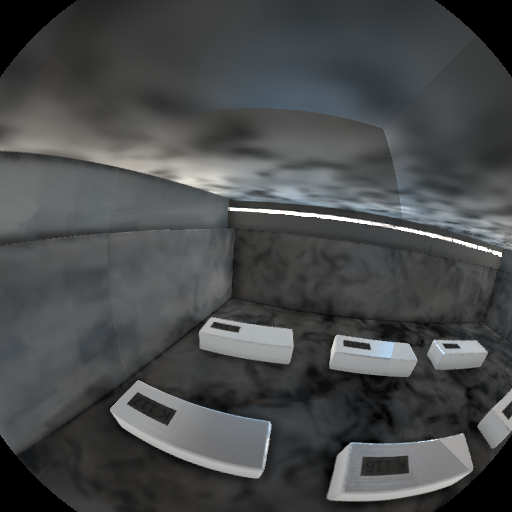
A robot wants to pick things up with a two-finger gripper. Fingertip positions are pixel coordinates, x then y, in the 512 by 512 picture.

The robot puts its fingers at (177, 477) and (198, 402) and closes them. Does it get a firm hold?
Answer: Yes

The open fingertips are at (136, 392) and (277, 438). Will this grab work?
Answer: No

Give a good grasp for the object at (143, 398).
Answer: [[169, 473], [206, 403]]

